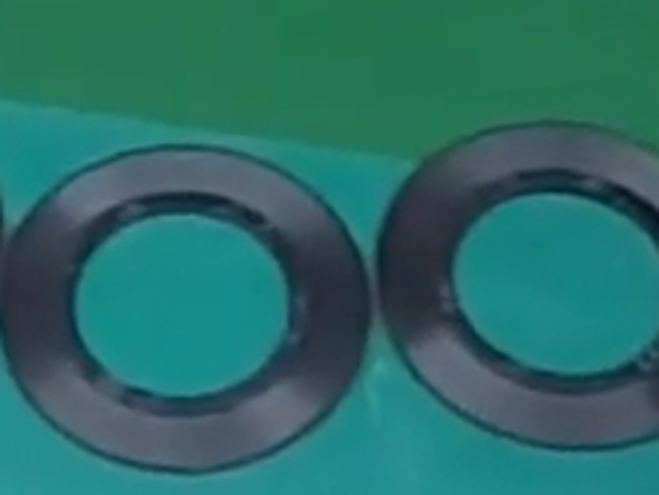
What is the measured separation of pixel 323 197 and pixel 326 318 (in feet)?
0.126

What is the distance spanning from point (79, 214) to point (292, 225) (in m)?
0.061

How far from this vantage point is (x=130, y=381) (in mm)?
499

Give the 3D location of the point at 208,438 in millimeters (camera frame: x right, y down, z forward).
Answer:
(-32, 51, 495)

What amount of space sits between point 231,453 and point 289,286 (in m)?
0.052

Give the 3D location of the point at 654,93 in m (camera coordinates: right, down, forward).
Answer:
(0.099, -0.047, 0.586)

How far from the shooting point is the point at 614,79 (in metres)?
0.588

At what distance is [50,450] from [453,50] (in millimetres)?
194

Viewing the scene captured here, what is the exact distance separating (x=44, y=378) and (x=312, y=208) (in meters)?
0.091

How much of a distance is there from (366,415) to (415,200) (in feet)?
0.226

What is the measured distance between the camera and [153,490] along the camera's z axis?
488mm

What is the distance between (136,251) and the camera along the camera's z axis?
51.9 cm

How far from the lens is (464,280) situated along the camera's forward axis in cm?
52.0

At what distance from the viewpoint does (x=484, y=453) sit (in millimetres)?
494

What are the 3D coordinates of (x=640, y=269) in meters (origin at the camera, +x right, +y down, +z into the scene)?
(0.085, 0.006, 0.525)

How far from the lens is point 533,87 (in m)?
0.590

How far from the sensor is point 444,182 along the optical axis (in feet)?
1.757

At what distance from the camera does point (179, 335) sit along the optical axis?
0.507m
